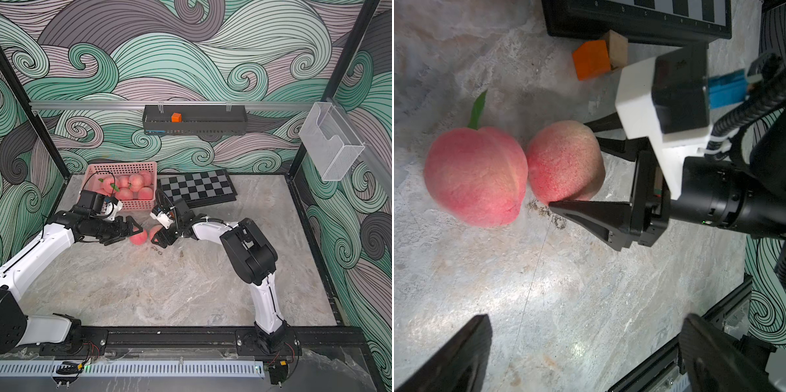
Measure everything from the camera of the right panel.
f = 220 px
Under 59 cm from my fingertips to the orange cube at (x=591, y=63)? yes
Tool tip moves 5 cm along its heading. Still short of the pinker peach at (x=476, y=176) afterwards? yes
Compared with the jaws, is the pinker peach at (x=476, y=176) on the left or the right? left
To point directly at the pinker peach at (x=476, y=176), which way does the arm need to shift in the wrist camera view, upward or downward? up
